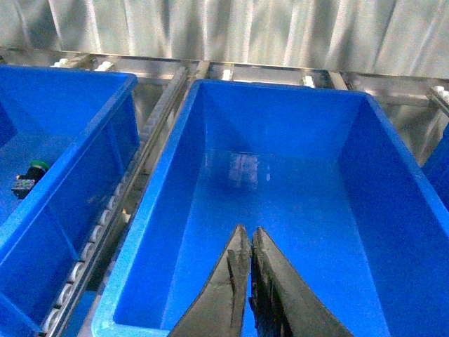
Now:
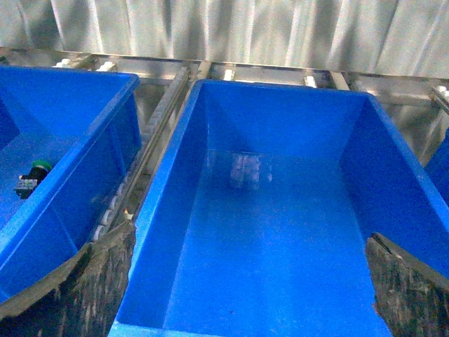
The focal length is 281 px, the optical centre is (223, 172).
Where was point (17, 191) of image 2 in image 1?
[14, 191]
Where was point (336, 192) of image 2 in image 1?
[334, 192]
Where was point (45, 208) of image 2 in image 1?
[41, 208]
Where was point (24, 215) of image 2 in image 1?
[20, 215]
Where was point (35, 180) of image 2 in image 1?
[32, 180]
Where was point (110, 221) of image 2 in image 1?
[108, 221]
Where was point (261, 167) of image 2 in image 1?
[259, 167]
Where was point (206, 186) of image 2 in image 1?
[204, 186]
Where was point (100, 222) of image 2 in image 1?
[98, 222]
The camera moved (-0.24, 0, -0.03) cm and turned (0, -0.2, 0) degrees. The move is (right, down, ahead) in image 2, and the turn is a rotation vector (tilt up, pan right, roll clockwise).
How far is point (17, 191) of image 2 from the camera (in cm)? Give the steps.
In image 1: (14, 191)
Lens distortion: small
With the camera's turn undone = (14, 191) rotated by (0, 0.2, 0) degrees = (16, 191)
Parallax in x = 16 - 17 = -1 px, too small to triangulate
Estimated depth: about 53.0 cm
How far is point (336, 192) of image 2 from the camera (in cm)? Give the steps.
In image 1: (334, 192)
Lens distortion: small
With the camera's turn undone = (334, 192) rotated by (0, 0.2, 0) degrees = (335, 192)
Parallax in x = 335 - 336 = -1 px, too small to triangulate
Estimated depth: about 58.8 cm
